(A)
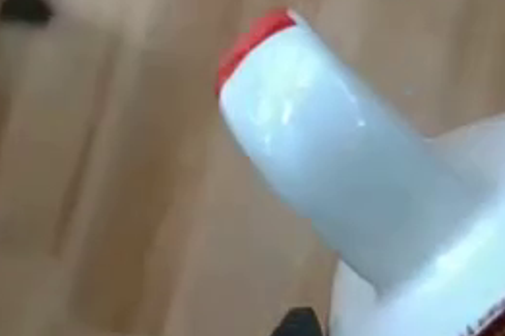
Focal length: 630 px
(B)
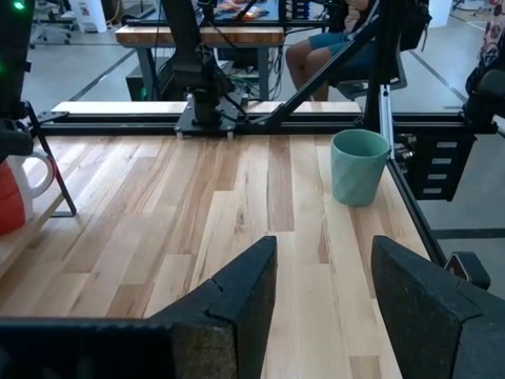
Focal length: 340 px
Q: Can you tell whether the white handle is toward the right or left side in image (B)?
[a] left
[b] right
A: [a]
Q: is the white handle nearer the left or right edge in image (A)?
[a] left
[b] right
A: [b]
